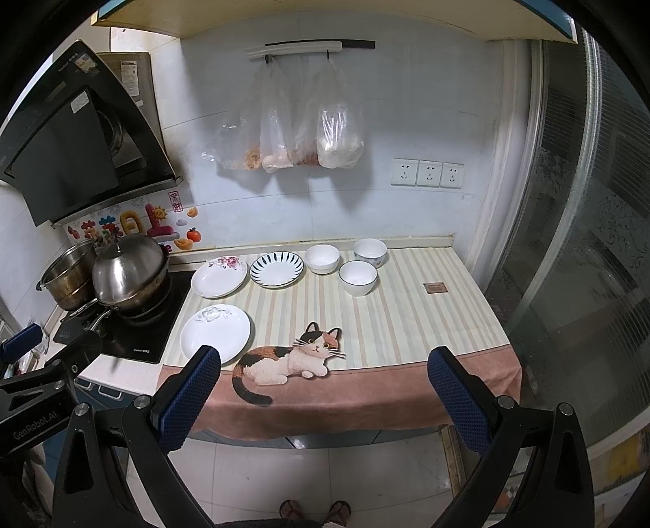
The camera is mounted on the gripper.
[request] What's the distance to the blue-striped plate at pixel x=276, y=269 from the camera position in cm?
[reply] 83.3
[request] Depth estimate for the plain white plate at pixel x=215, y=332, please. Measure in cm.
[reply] 64.0
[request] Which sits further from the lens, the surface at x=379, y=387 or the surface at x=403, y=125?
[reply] surface at x=403, y=125
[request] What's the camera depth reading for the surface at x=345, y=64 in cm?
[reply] 48.6
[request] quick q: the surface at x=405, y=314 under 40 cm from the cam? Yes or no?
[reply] No
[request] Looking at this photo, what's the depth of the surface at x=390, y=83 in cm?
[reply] 52.3
